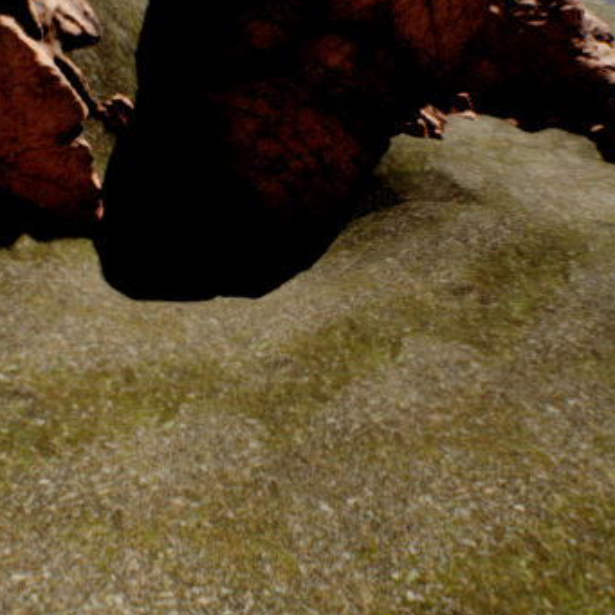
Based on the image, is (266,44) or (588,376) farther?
(266,44)

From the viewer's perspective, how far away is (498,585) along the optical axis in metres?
5.77

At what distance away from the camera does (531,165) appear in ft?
38.1

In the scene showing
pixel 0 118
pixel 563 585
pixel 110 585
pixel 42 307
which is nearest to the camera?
pixel 110 585

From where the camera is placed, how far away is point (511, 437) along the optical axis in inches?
275

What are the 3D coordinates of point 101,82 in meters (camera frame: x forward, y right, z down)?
(9.92, -3.84, -4.19)

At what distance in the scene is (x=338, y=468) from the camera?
21.4 ft

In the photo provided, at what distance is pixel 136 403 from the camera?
21.7 ft

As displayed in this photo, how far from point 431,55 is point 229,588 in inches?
471

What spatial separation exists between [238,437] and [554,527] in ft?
10.5

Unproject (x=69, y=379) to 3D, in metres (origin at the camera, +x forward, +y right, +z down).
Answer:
(6.59, -2.73, 0.80)

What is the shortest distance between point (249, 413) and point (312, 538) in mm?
1500

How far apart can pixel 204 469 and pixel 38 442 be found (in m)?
1.69

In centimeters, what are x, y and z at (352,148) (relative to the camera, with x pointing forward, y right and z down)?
(1119, 88, -317)

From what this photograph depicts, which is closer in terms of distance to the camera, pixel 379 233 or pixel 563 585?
pixel 563 585

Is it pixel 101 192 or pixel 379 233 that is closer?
pixel 101 192

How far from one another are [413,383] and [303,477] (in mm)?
1865

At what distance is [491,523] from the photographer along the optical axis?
621 cm

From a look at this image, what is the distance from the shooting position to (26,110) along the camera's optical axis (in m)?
7.90

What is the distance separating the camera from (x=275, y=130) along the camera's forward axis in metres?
11.1

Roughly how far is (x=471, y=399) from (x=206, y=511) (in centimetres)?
335

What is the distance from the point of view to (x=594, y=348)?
26.2ft

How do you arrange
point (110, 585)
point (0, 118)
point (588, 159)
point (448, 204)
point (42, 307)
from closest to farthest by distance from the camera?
1. point (110, 585)
2. point (42, 307)
3. point (0, 118)
4. point (448, 204)
5. point (588, 159)
